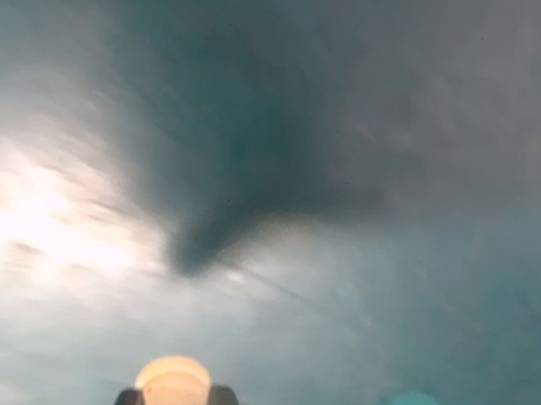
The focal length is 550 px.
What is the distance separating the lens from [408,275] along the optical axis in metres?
0.148

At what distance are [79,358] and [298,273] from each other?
0.205 ft

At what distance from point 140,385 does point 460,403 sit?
9.4cm

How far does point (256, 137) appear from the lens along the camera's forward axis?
12.8cm

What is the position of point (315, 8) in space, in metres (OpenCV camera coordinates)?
(0.009, -0.039, 0.118)

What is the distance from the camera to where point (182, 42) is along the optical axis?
0.117m

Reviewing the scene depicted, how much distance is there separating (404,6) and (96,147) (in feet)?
0.245

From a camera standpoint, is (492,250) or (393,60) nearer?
(393,60)

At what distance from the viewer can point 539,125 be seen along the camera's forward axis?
0.447 ft

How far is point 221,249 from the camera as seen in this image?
139 millimetres

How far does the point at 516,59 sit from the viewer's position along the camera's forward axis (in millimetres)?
129

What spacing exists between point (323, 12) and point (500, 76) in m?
0.041

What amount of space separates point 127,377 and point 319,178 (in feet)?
0.238

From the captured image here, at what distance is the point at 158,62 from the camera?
0.387 ft

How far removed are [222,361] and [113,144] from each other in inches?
2.48

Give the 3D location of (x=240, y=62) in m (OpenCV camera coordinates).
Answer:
(-0.007, -0.029, 0.121)

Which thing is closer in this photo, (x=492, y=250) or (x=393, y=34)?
(x=393, y=34)

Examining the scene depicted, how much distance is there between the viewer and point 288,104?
0.414 feet

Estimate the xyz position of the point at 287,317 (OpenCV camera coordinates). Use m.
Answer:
(0.003, 0.026, 0.149)

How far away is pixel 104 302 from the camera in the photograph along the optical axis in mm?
141

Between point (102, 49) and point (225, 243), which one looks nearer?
point (102, 49)
